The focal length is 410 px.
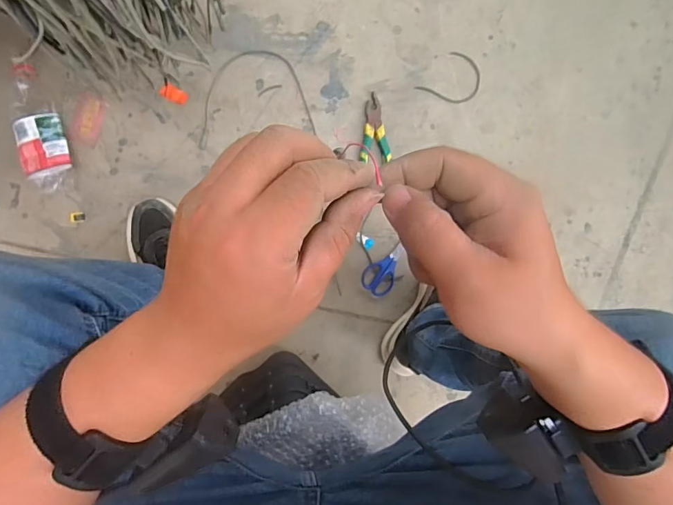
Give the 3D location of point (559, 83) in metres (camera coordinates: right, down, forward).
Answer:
(0.457, -0.346, 0.864)

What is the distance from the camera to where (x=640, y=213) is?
0.89 m

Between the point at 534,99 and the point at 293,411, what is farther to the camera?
the point at 534,99

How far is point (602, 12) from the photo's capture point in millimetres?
860

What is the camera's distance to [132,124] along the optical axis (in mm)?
711

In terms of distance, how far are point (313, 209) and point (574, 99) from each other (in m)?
0.91

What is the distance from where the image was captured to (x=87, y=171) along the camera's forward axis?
0.70m

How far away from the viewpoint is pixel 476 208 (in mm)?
198

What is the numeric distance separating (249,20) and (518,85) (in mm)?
540

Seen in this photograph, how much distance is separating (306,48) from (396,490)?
71.5 centimetres

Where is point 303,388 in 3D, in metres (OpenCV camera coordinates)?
(-0.051, 0.206, 0.622)

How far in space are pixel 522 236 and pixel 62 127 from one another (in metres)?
0.75

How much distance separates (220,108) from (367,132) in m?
0.27

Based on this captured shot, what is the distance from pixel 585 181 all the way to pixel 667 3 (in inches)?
16.50

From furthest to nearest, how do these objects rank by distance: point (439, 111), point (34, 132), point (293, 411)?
point (439, 111), point (34, 132), point (293, 411)

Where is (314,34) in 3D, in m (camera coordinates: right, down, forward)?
(-0.041, -0.403, 0.763)

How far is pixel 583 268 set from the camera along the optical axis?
86.1cm

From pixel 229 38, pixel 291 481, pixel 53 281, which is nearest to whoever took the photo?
pixel 53 281

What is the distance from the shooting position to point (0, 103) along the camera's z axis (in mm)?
672

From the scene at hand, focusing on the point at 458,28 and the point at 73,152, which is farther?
the point at 458,28

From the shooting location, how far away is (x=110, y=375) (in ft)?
0.64

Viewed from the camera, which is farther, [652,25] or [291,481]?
[652,25]

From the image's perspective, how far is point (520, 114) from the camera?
0.84 meters
